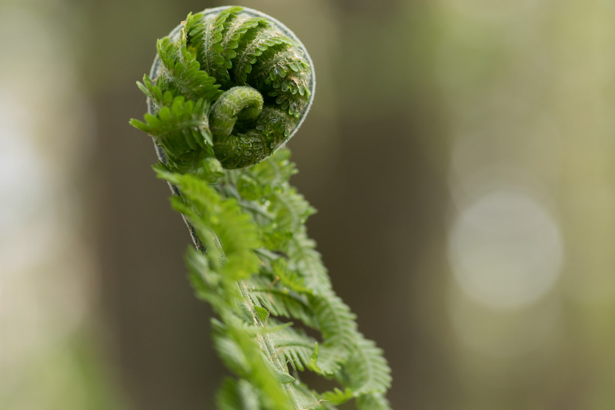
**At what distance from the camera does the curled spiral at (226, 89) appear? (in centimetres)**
The depth is 11.4 cm.

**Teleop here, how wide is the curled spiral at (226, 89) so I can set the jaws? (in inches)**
1.4 in or so.

